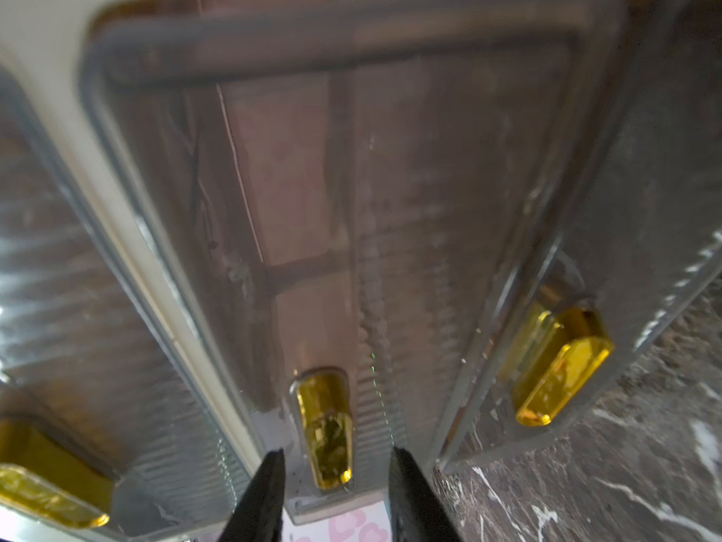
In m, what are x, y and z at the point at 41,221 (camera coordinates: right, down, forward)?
(-0.049, -0.007, 0.050)

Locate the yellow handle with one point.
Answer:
[325, 428]

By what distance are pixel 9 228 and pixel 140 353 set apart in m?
0.033

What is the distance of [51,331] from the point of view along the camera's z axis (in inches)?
2.49

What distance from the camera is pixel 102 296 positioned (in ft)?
0.201

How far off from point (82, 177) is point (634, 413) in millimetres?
209

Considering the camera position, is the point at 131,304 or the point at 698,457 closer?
the point at 131,304

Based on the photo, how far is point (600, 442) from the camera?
7.29 inches

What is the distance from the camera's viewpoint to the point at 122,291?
6.1 centimetres

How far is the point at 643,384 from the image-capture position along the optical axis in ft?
0.517

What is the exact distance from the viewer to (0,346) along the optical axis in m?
0.062

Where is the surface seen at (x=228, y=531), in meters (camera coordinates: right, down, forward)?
(-0.025, 0.046, 0.065)

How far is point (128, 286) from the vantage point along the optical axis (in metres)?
0.061

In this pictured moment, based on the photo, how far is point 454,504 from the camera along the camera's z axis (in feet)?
1.333

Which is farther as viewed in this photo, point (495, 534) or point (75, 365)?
point (495, 534)

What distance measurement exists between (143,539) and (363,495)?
0.095 m

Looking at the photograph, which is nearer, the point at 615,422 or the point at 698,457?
the point at 698,457

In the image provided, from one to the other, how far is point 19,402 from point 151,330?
1.51 inches
